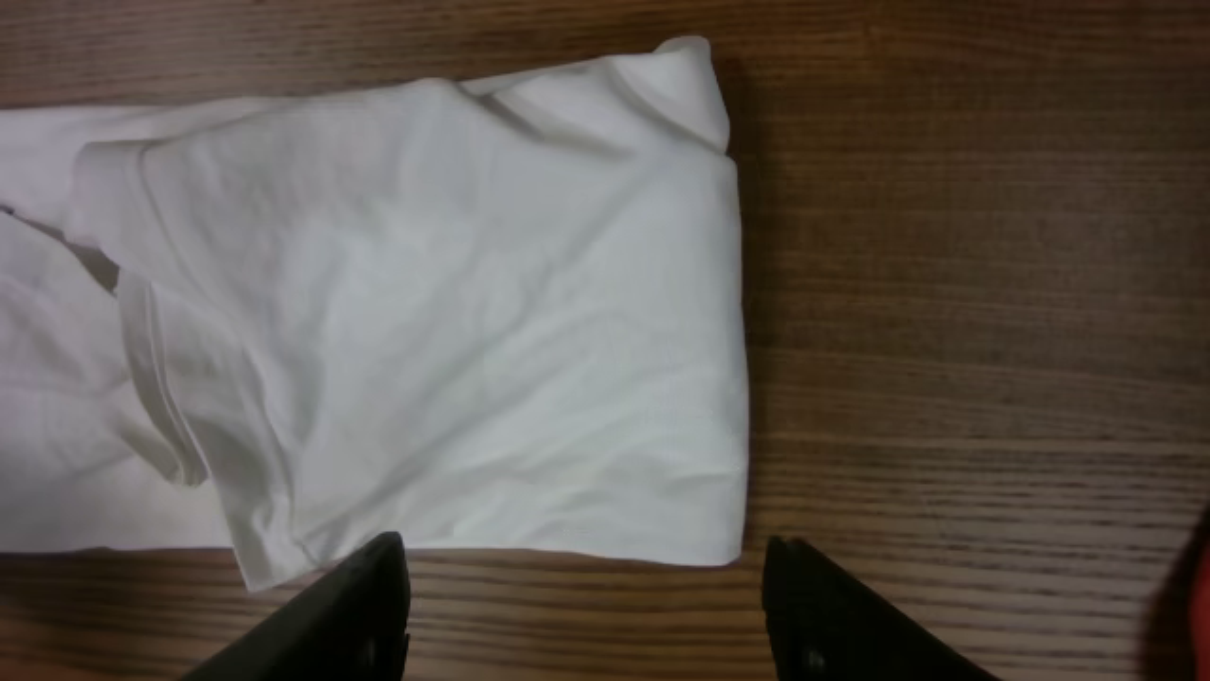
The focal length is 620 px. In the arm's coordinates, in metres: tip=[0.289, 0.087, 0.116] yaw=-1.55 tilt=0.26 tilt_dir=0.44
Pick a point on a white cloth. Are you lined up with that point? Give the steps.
White cloth: at (426, 256)
Where the gripper would land: (637, 373)
Error right in the picture ≈ -0.073 m
Error up in the picture ≈ 0.040 m
Picture right, in the arm's axes = (cos(yaw), sin(yaw)) = (cos(-1.55), sin(-1.55)) = (0.021, -1.000)
Picture up, in the arm's axes = (-sin(yaw), cos(yaw)) = (1.000, 0.021)
Move = error right × picture right + error up × picture up = -0.073 × (0.021, -1.000) + 0.040 × (1.000, 0.021) = (0.038, 0.074) m
Target = tip + move = (0.289, 0.087) + (0.038, 0.074) = (0.327, 0.161) m
Distance to move = √(0.038² + 0.074²) = 0.083 m
Lined up (within 0.02 m)? 0.083 ≥ 0.02, so no
